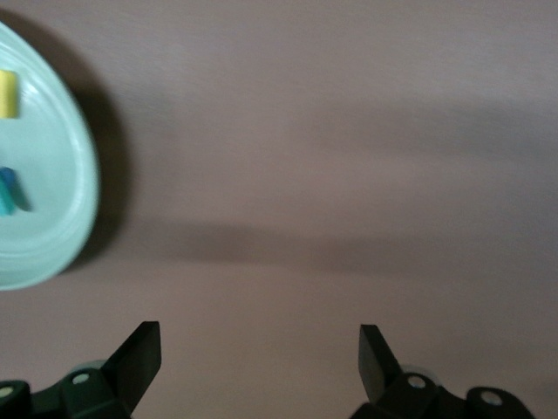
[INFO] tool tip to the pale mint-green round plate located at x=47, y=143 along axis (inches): 3.3
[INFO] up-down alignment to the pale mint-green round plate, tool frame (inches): up by 4.1
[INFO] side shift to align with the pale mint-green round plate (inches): left by 6.2
